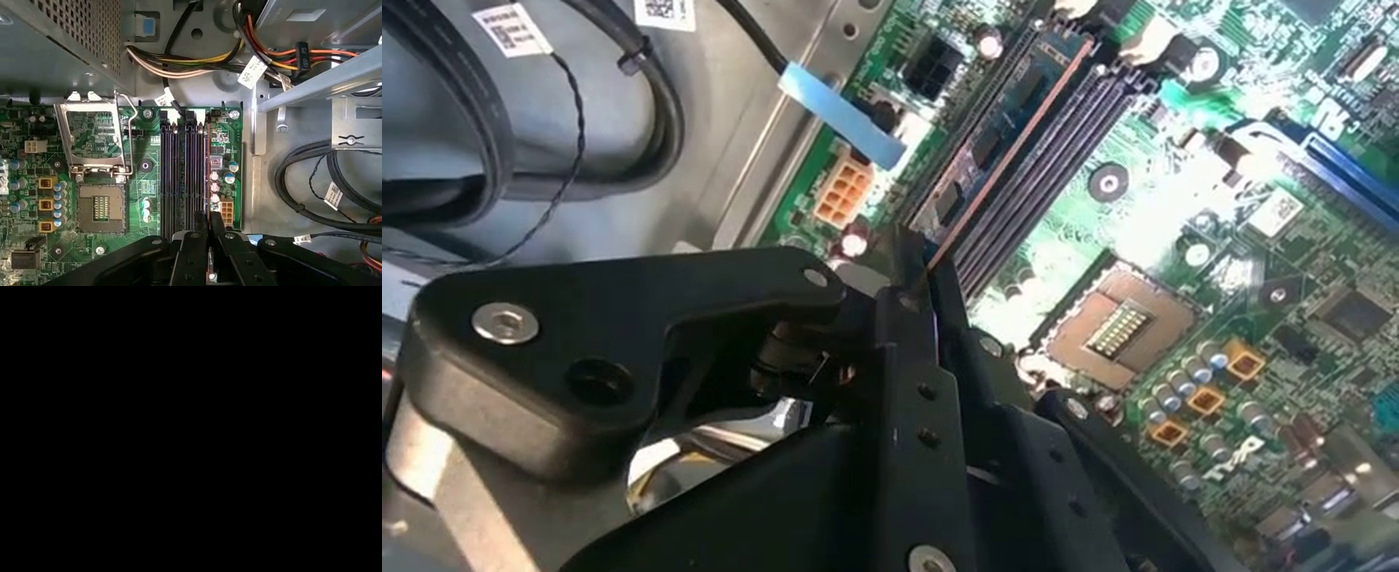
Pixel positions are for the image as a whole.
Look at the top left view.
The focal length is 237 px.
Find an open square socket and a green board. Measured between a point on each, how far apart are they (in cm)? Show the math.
Open square socket: at (102, 209), depth ~ 19.9 cm
Green board: at (143, 197), depth ~ 20.0 cm
Difference in the image plane ~ 3.7 cm
Depth difference = 20.0 - 19.9 = 0.1 cm
Straight-line distance = sqrt(difference in the image plane**2 + depth difference**2) = sqrt(3.7**2 + 0.1**2) = 3.7 cm
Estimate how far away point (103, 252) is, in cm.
19.9
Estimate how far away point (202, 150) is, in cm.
19.2
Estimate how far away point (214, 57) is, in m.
0.195
